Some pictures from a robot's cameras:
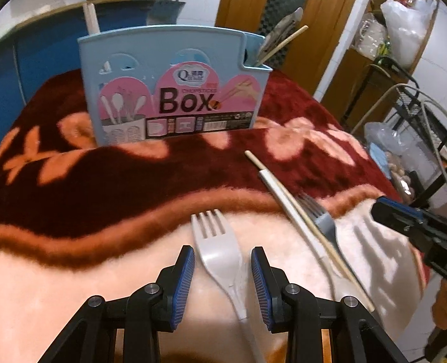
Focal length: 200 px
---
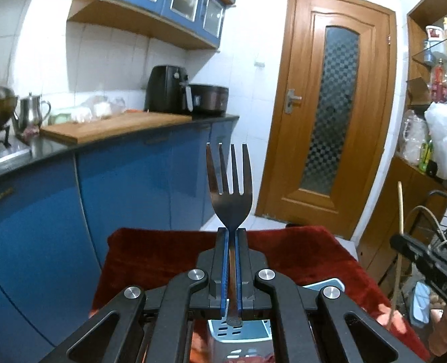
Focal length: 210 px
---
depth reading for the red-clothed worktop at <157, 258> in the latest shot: 39.2 cm.
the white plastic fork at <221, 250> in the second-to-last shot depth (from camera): 11.9 cm.
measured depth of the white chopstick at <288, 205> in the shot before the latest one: 14.9 cm.
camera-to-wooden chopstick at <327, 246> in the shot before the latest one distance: 13.8 cm.
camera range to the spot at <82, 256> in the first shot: 10.0 cm.
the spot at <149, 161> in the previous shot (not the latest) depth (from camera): 16.0 cm.
